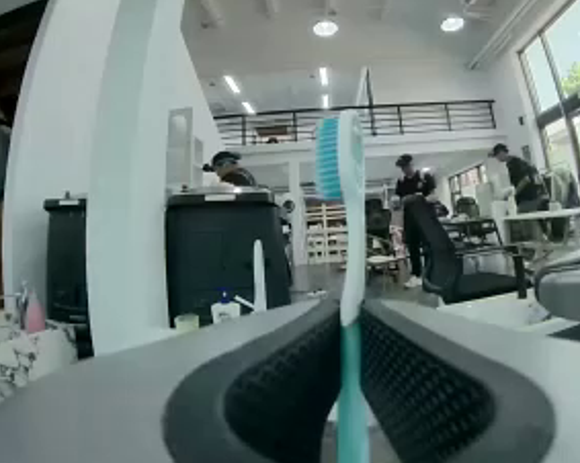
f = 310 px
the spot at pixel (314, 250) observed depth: 22.3 ft
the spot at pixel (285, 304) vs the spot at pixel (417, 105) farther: The spot at pixel (417, 105)
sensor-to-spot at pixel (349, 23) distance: 19.9 ft
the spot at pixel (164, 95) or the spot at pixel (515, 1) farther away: The spot at pixel (515, 1)
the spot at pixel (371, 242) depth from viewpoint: 13.3 ft
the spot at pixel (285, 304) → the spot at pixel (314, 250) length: 17.6 ft
